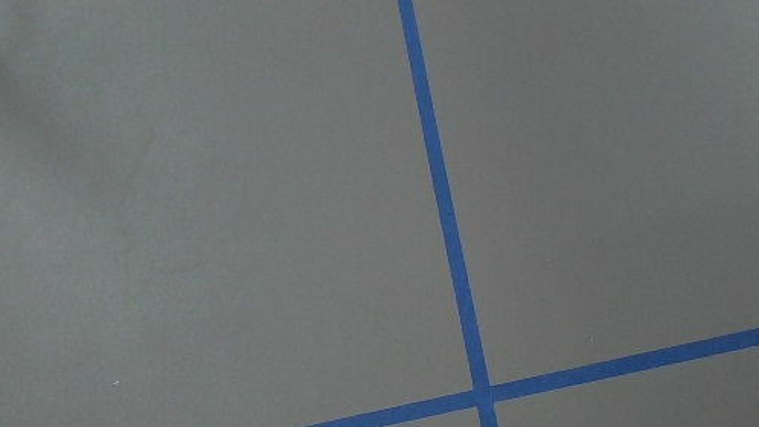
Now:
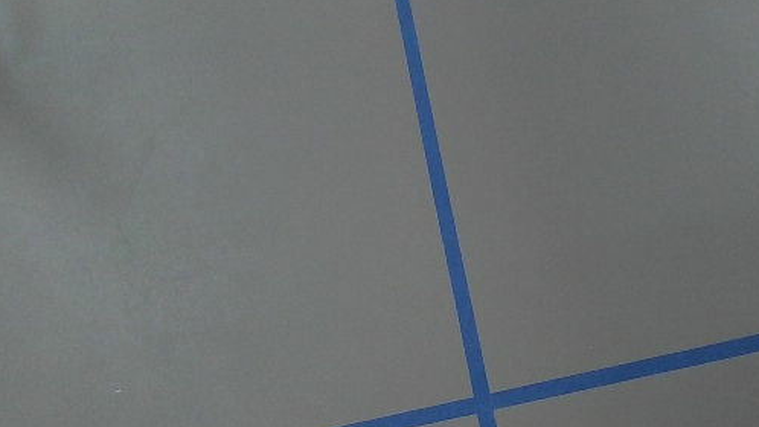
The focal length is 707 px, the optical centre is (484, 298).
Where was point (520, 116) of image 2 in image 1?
[521, 108]
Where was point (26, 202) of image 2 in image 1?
[24, 192]
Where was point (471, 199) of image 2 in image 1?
[472, 190]
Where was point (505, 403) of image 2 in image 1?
[505, 396]
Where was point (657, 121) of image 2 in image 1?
[659, 113]
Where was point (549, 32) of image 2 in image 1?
[550, 23]
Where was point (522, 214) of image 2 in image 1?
[522, 206]
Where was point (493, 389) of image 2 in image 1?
[492, 382]
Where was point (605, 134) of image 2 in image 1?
[607, 126]
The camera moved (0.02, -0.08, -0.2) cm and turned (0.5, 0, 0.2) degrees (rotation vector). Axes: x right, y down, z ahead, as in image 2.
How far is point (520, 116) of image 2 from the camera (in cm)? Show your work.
Match in image 1: (521, 108)
Lens distortion: small
Without the rotation = (521, 108) rotated by (-0.5, 0, -0.2) degrees = (520, 114)
Parallax in y = 114 − 116 = -2 px, too small to triangulate
Depth by eye ≈ 47.3 cm
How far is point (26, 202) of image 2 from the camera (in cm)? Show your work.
Match in image 1: (24, 192)
Lens distortion: small
Without the rotation = (24, 192) rotated by (-0.5, 0, -0.2) degrees = (24, 200)
Parallax in x = 24 − 26 = -2 px, too small to triangulate
Depth by eye ≈ 50.1 cm
